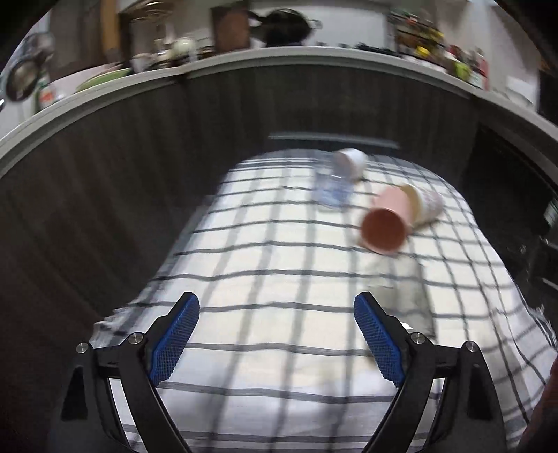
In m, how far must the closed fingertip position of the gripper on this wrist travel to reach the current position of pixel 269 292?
0.13

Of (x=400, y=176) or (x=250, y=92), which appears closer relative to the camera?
(x=400, y=176)

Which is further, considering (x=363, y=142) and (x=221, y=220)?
(x=363, y=142)

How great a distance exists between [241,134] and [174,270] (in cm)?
80.0

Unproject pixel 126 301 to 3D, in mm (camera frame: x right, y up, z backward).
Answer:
(-524, -225, -585)

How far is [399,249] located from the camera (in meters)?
0.27

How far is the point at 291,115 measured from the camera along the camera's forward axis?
799 mm

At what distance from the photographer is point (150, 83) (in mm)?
532

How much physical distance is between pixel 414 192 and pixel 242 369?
34.5 cm

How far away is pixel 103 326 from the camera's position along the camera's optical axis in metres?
0.17

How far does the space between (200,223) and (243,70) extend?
2.377 ft

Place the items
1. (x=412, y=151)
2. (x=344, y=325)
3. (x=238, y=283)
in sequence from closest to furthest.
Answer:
1. (x=344, y=325)
2. (x=238, y=283)
3. (x=412, y=151)

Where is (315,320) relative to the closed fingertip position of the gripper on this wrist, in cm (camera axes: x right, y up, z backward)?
(4.2, -5.8, -9.3)

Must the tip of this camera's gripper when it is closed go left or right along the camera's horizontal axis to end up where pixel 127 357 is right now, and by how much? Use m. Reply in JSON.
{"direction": "left", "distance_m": 0.054}

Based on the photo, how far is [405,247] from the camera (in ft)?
0.96

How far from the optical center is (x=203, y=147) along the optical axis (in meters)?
0.95

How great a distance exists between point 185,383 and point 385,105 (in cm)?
102.3

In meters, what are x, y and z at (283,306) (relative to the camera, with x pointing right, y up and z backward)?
(0.007, -0.080, -0.239)

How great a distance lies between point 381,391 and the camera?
0.15 m

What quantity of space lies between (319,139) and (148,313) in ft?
2.92

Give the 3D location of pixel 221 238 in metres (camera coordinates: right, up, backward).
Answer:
(-0.088, -0.004, -0.328)

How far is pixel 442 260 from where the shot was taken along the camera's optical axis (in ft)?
0.87

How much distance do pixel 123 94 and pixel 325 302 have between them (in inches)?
31.14

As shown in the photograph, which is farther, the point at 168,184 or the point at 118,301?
the point at 168,184

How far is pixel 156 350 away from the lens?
0.06 metres

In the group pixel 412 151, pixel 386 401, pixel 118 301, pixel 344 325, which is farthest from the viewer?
pixel 412 151

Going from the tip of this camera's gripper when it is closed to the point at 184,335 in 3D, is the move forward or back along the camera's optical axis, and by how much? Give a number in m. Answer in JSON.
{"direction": "back", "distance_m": 0.042}
